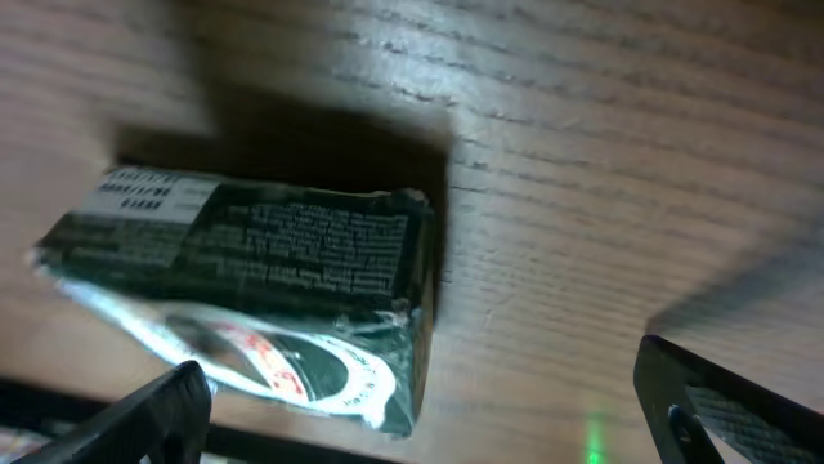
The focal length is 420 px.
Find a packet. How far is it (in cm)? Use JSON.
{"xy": [258, 290], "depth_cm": 6.3}
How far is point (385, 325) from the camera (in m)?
0.06
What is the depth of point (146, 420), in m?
0.07
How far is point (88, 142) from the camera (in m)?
0.08
